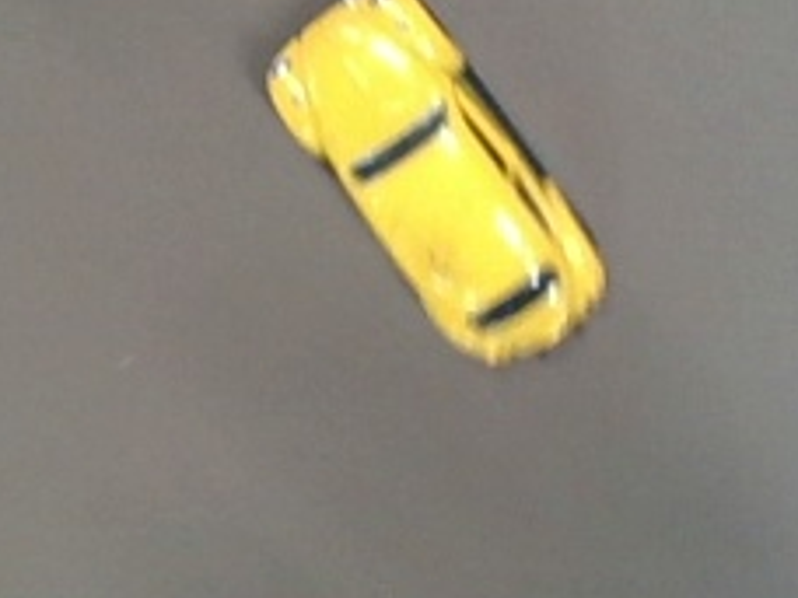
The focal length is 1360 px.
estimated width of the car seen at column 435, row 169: 4.5 cm
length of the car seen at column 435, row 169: 10.7 cm
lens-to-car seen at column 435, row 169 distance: 33.5 cm
